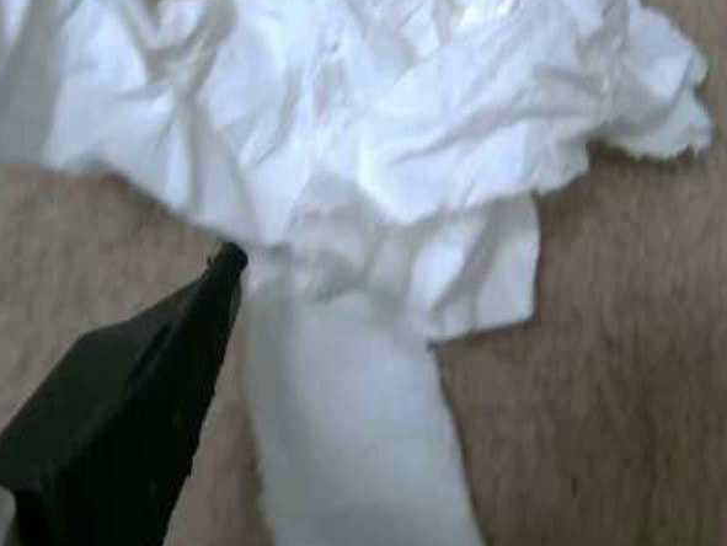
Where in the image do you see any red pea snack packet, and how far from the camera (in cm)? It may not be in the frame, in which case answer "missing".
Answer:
missing
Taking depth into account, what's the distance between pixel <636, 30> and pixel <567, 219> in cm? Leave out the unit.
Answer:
3.6
